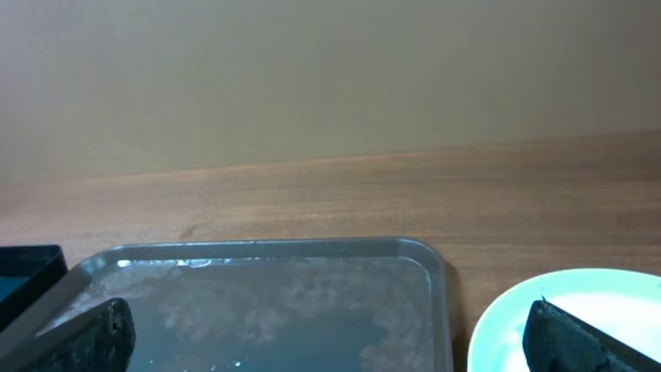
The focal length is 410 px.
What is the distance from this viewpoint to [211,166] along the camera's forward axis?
0.69m

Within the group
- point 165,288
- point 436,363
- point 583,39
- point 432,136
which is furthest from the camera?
point 432,136

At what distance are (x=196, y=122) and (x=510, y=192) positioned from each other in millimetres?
474

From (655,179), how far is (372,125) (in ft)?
1.13

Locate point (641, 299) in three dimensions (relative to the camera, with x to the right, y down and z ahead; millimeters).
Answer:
(218, 80, 287)

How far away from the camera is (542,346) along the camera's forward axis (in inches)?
3.51

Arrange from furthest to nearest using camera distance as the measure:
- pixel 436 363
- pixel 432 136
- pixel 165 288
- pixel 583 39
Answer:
pixel 432 136
pixel 583 39
pixel 165 288
pixel 436 363

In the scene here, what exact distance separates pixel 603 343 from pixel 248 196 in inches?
20.87

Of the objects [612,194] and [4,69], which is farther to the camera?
[4,69]

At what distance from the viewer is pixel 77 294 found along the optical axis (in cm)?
43.7

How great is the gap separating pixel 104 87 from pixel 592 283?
2.289 feet

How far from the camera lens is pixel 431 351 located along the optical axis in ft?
0.98

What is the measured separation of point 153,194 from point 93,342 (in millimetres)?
603

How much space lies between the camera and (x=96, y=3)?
0.58 metres

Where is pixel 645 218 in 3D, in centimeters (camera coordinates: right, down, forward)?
(30.2, 3.0, 38.9)

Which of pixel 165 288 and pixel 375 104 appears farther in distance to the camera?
pixel 375 104

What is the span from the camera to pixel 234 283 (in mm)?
406

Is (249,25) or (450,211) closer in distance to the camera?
(450,211)

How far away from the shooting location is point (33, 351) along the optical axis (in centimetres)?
6.8

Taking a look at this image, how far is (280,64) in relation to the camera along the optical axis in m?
0.58

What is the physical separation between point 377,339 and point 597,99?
1.468 feet

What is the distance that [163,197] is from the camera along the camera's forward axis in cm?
62.1

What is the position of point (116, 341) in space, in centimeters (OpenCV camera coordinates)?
(-4.6, 3.3, 8.9)
